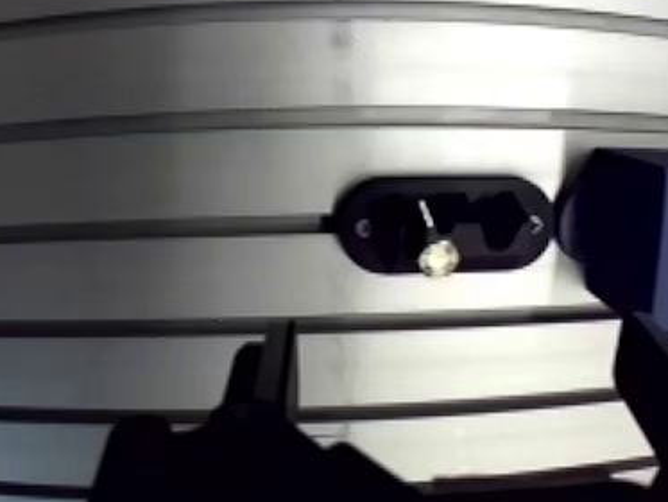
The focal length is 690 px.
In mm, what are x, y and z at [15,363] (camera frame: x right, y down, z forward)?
(-167, 58, 330)

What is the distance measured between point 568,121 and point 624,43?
4.9 cm

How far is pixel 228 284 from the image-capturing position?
1.073ft

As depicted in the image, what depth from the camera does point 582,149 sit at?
1.054 feet

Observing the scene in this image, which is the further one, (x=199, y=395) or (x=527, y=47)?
(x=199, y=395)

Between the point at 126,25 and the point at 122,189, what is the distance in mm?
77

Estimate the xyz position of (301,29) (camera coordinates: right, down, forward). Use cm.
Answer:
(-1.5, -10.0, 29.9)

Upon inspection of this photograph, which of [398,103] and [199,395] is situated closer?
[398,103]

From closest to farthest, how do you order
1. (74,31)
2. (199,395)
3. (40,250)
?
1. (74,31)
2. (40,250)
3. (199,395)

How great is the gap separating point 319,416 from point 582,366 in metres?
0.144

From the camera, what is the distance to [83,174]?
0.309m

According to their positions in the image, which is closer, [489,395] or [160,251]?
[160,251]

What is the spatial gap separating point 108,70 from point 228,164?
0.236 feet

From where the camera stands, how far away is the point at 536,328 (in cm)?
34.3

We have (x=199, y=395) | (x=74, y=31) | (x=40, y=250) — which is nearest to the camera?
(x=74, y=31)

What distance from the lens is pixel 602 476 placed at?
37.1cm

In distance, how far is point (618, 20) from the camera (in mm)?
314

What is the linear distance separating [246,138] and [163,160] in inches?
1.56

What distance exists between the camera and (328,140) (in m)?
0.313

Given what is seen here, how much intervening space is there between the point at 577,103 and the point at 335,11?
0.407 ft

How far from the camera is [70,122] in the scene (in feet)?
1.011

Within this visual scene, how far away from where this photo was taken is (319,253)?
1.071 feet

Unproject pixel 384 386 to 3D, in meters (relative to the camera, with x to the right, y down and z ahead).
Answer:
(0.025, 0.069, 0.346)
